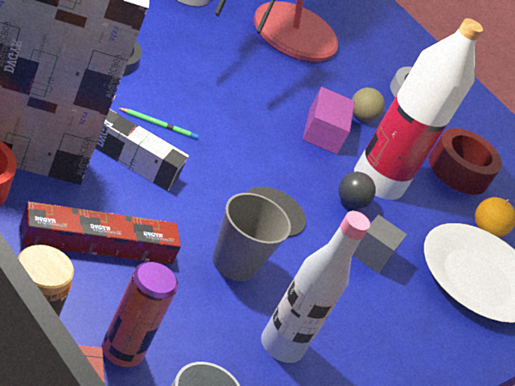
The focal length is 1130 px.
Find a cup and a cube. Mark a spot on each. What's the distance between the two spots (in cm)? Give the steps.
Cup: pixel (254, 222), depth ≈ 152.4 cm
Cube: pixel (379, 244), depth ≈ 160.1 cm
Offset in the image plane ≈ 18.0 cm
Depth offset = 160.1 - 152.4 = 7.7 cm
Total distance = √(offset in the image plane² + depth offset²) = √(18.0² + 7.7²) = 19.6 cm
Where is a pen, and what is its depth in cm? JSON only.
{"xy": [160, 123], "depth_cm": 167.8}
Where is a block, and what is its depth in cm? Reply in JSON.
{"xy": [329, 121], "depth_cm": 176.9}
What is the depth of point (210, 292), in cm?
146.9
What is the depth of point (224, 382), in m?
1.248
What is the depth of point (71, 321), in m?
1.345
